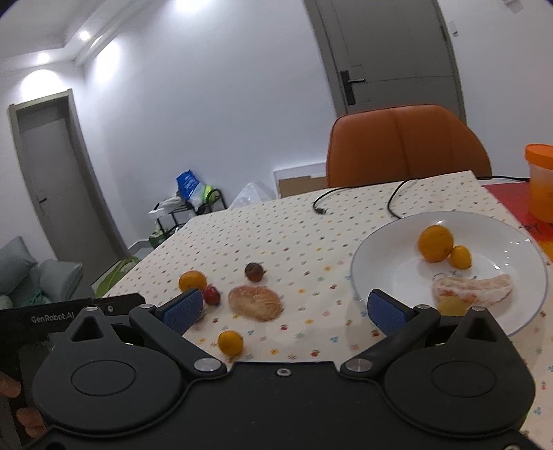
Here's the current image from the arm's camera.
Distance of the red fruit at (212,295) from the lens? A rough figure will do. Approximately 30 cm.
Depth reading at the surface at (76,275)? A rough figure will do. Approximately 120 cm.
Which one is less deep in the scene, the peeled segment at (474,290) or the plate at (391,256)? The peeled segment.
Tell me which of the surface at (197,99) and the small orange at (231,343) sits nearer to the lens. The small orange at (231,343).
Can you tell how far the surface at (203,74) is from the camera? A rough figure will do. Approximately 161 cm.
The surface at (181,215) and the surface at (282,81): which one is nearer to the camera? The surface at (282,81).
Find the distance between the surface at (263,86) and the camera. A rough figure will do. Approximately 157 cm.
